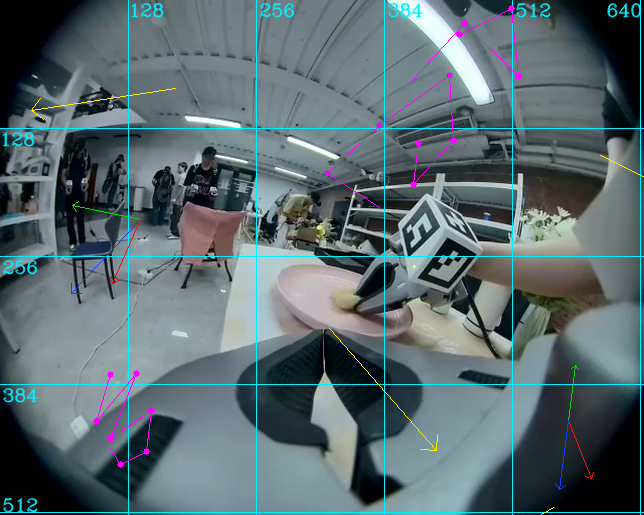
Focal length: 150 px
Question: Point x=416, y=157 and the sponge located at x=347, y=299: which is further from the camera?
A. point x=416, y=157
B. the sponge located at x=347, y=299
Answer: A. point x=416, y=157

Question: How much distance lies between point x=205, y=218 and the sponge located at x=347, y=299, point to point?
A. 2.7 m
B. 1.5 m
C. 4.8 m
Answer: B. 1.5 m

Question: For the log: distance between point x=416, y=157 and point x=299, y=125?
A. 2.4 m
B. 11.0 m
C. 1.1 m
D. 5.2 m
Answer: A. 2.4 m

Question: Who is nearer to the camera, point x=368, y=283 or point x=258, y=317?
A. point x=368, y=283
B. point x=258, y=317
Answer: B. point x=258, y=317

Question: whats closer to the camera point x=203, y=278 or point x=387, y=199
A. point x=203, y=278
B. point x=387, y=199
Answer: A. point x=203, y=278

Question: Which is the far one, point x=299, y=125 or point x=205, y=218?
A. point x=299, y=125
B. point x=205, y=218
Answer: A. point x=299, y=125

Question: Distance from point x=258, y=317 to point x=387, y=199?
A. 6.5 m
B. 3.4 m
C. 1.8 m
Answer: B. 3.4 m

